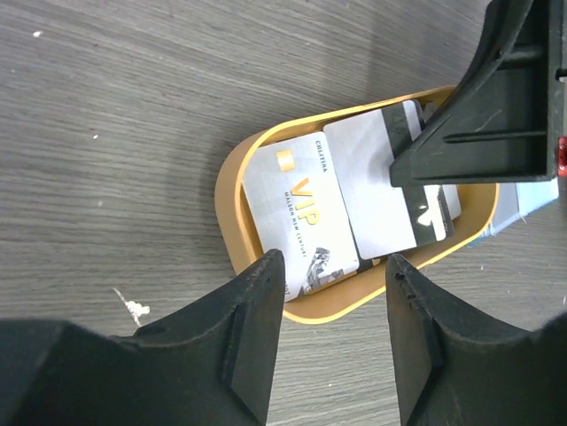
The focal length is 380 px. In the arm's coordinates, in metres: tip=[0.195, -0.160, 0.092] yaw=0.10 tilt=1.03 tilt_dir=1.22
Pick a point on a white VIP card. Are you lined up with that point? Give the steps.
White VIP card: pixel (291, 188)
Spot straight below the gripper: (251, 248)
Offset right in the picture ~ 0.015 m
Offset up in the picture ~ 0.033 m
Picture right, in the arm's axes = (cos(yaw), sin(yaw)) = (cos(0.10), sin(0.10)) = (0.995, 0.100)
Picture up, in the arm's axes = (-sin(yaw), cos(yaw)) = (-0.100, 0.995)
Move = offset right * picture right + offset up * picture up = 0.015 * (0.995, 0.100) + 0.033 * (-0.100, 0.995) = (0.012, 0.034) m
New position = tip + move = (0.195, -0.160) + (0.012, 0.034) = (0.207, -0.126) m
Distance to move = sqrt(0.012**2 + 0.034**2) = 0.036 m
Lined up (within 0.02 m)? 0.036 >= 0.02, so no
